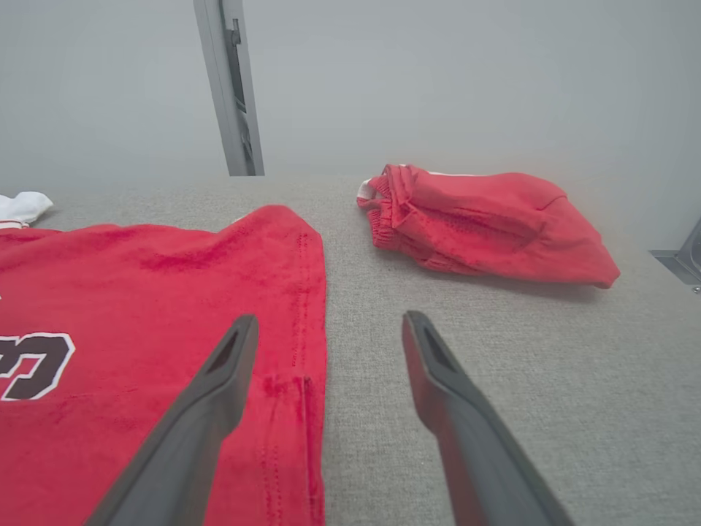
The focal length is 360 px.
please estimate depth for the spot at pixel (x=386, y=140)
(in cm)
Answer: 67.9
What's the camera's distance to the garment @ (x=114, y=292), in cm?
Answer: 22.6
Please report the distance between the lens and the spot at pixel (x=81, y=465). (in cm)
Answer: 14.1
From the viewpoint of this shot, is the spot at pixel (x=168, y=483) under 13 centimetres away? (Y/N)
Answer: Y
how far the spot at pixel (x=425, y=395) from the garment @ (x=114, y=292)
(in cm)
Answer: 22.5
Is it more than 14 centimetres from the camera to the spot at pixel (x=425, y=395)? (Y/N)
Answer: N
